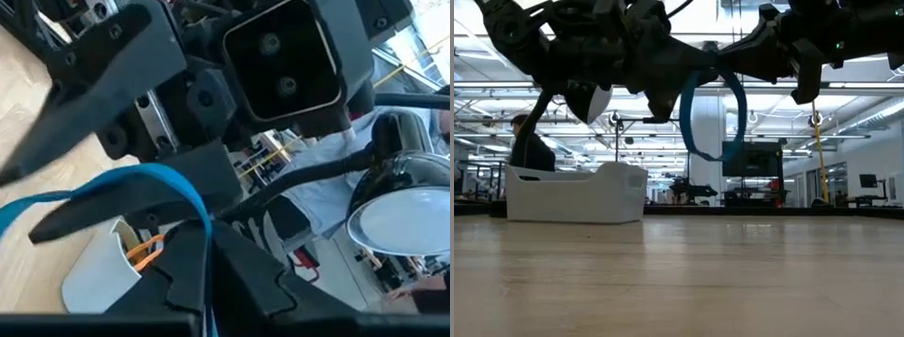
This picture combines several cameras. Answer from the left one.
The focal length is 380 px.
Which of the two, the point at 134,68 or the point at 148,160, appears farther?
the point at 148,160

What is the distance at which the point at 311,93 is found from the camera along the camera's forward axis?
0.528 feet

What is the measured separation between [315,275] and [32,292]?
3.47 meters

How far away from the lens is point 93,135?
495 millimetres

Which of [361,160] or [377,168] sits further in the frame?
[361,160]

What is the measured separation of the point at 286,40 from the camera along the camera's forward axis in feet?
0.51

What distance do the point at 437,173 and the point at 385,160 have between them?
0.165 ft

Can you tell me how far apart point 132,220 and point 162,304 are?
0.12 meters

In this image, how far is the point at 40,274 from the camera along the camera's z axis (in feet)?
0.95

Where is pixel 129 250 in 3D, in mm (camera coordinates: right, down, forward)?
(-99, 85, 382)

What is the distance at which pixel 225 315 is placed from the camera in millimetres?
84

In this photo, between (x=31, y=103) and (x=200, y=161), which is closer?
(x=200, y=161)

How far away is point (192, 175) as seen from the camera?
0.495ft

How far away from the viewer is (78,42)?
14.8 cm

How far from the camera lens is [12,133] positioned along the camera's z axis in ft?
1.18

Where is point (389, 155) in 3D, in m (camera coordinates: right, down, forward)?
(0.167, -0.013, 0.423)

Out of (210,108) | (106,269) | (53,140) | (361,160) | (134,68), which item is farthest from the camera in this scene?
(361,160)

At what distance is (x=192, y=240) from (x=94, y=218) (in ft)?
0.14

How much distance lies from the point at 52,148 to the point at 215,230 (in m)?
0.05

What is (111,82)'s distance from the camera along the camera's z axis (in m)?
0.13

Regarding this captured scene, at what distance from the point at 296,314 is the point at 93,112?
0.09m

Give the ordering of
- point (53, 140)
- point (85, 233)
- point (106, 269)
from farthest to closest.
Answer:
point (85, 233), point (106, 269), point (53, 140)

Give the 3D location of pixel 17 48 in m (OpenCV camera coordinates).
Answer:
(-0.274, -0.159, 0.465)
